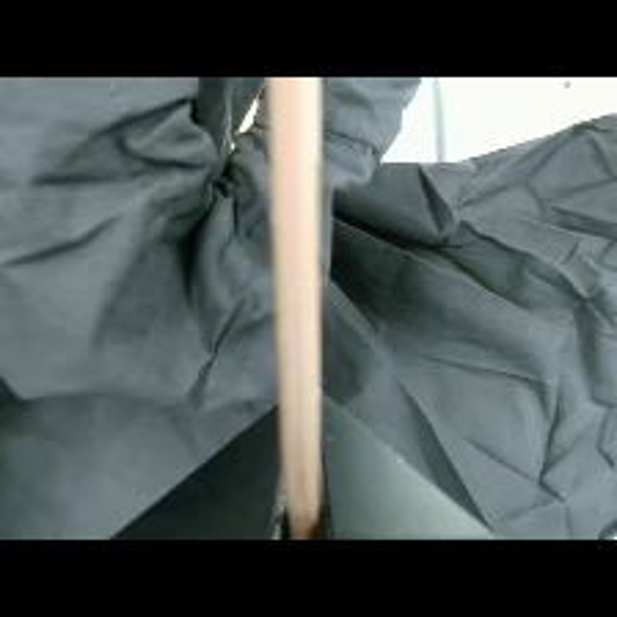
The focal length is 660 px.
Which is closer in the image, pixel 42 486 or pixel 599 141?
pixel 42 486

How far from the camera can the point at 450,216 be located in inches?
11.82

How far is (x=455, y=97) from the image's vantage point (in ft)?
1.099

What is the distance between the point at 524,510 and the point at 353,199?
155mm

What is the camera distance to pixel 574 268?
0.307 m

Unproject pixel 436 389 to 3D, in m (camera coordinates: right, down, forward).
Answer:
(0.069, 0.033, 0.306)

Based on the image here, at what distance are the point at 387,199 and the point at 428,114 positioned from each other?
5.9cm

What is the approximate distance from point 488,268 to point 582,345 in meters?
0.058

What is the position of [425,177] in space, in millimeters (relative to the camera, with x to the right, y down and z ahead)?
(65, -67, 312)

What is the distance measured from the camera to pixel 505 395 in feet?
0.996

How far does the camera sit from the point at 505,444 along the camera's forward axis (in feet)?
0.972

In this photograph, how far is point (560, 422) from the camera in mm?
304

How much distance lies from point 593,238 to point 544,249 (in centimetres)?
2.6

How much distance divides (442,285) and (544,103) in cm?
12.2

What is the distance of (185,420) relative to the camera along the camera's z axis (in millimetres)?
249

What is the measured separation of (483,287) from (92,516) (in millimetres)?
194

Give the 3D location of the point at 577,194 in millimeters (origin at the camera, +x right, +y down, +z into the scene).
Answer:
(137, -60, 314)

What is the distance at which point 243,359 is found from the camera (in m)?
0.257

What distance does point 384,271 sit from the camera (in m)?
0.307

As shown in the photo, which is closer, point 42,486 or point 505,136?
point 42,486
